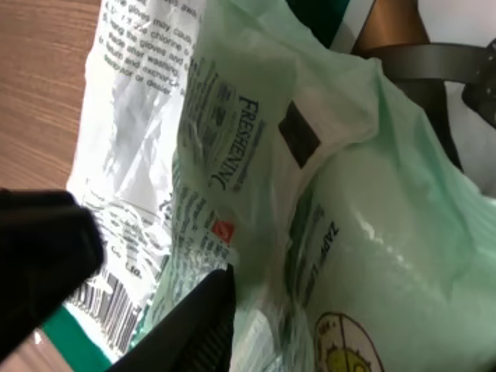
Prompt: Quick one: in the hand's frame, is the pale green packet @ (397, 284) up or down from the tool line, and how far (meters)? Number only. Count up as positive.
Response: 0.022

Prompt: tcp to the barcode along the approach axis, how far
[meters] Number only.
Response: 0.061

Prompt: In image terms, is the pale green packet @ (397, 284) left of the end effector? (Y/N)
Response: N

